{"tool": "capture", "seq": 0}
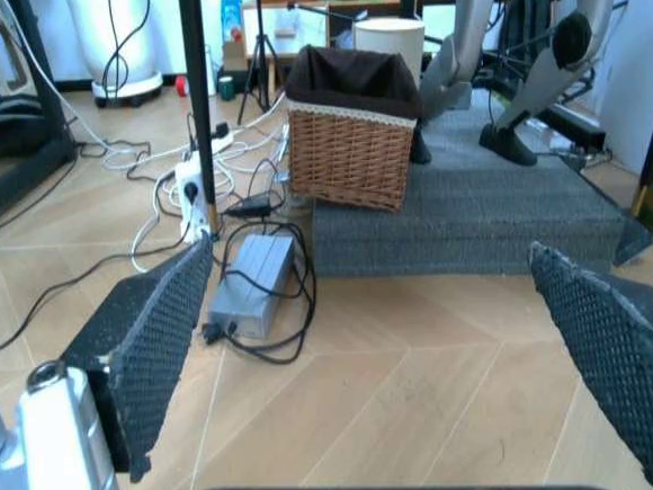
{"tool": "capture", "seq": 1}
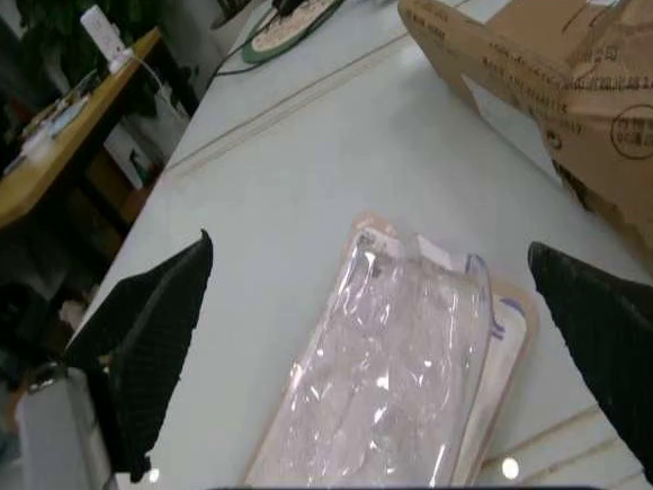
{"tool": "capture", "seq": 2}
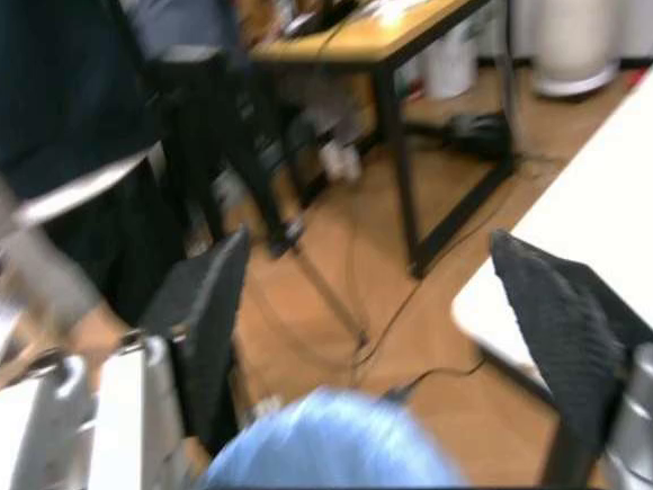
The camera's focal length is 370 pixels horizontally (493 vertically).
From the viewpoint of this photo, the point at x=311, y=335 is 1551 mm away.
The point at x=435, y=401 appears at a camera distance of 1179 mm.
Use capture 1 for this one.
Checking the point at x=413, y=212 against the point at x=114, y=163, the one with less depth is the point at x=413, y=212.
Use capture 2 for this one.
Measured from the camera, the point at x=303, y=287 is 1769 mm away.
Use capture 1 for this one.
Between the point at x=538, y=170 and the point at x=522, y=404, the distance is 111 mm.
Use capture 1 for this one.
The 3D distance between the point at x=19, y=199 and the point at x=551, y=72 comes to 1297 mm.
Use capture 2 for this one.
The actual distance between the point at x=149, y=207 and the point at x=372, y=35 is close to 981 mm.
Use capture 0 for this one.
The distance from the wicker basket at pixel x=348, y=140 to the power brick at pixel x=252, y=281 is 336 mm.
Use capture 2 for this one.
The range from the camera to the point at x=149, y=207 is 615 mm.
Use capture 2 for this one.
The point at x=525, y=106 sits 2255 mm from the camera.
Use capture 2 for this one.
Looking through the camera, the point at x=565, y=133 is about 1941 mm away.
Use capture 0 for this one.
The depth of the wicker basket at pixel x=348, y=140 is 868 mm.
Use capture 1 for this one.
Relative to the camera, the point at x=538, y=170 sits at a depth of 214 mm.
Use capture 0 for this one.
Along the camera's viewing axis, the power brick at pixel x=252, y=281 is 840 mm out.
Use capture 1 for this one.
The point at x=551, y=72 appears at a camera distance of 153 mm.
